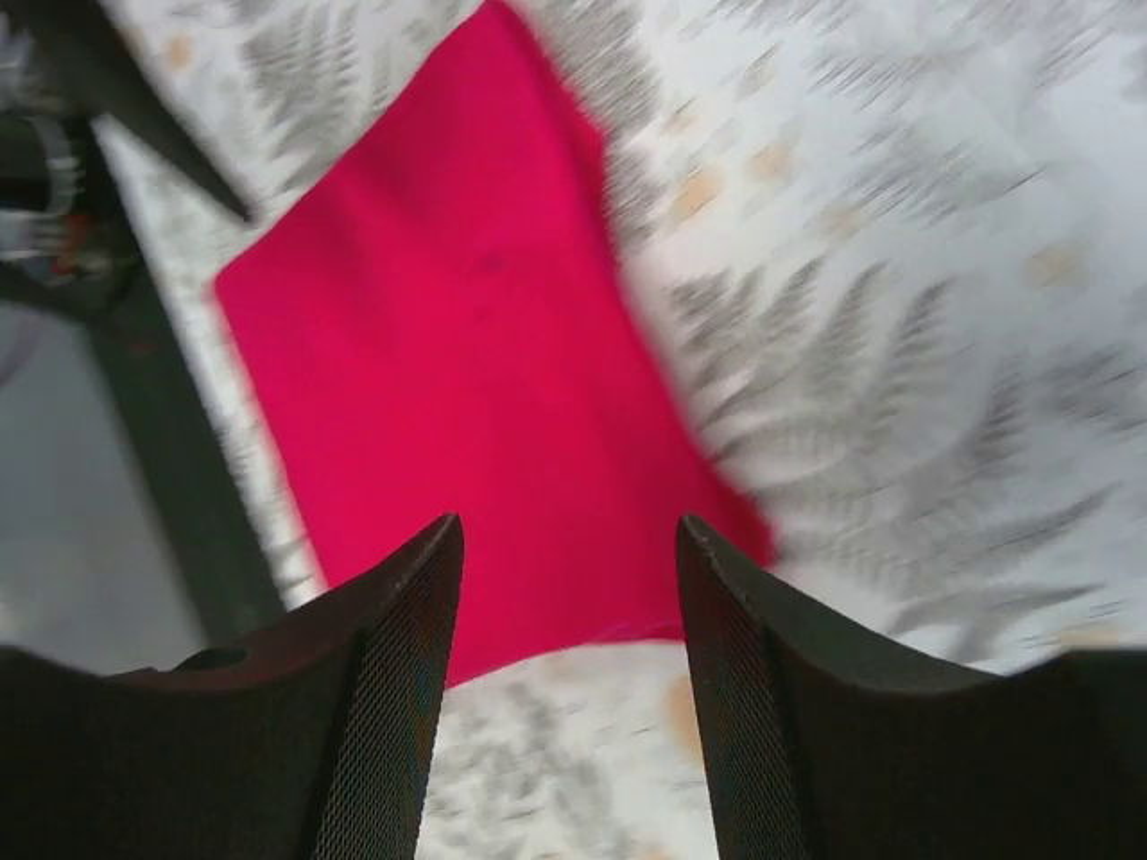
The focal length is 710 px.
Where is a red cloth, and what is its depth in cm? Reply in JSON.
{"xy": [439, 341], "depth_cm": 29.9}
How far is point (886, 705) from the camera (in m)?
0.048
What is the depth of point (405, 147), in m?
0.296
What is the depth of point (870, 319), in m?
0.218
